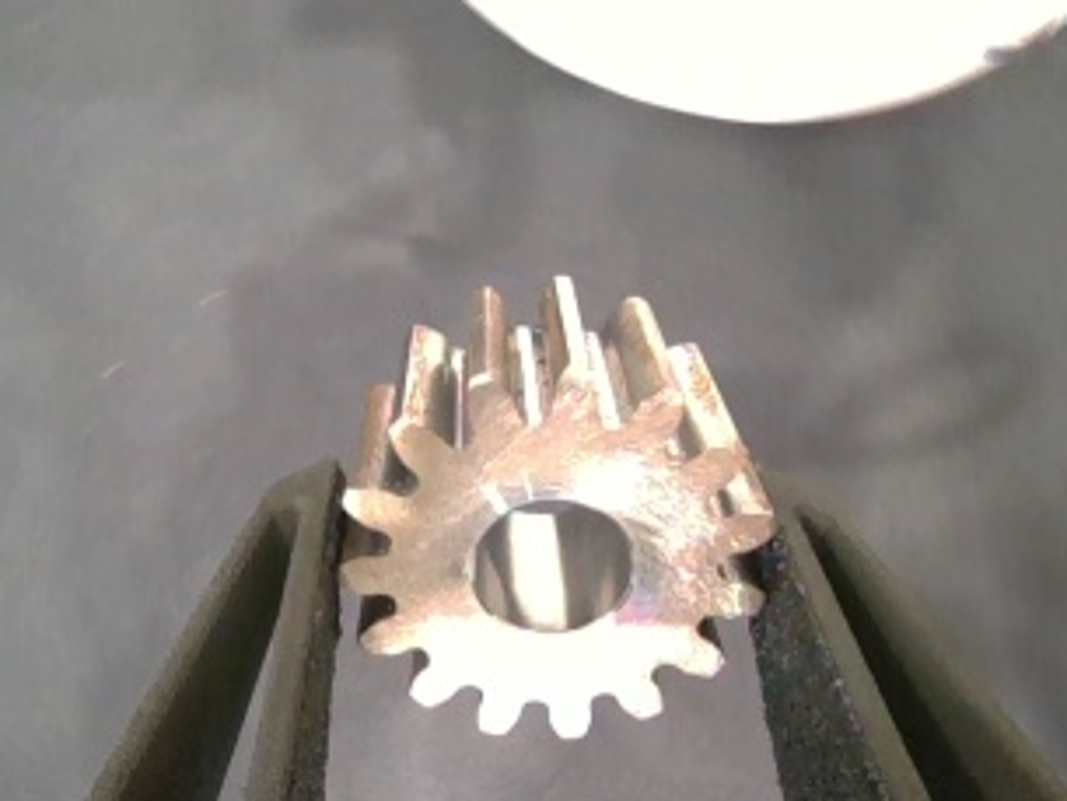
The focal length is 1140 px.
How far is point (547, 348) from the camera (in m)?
0.11
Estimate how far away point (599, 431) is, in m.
0.10
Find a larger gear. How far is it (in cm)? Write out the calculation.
Pixel: (557, 505)
Endpoints: (370, 598), (733, 425)
Size in the image = √((733 − 370)² + (598 − 425)²) = 402 px
Actual size ≈ 3.8 cm
Depth = focal length × actual size ÷ size in the image = 1140 × 3.8 ÷ 402 = 10.8 cm
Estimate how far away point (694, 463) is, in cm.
10.3
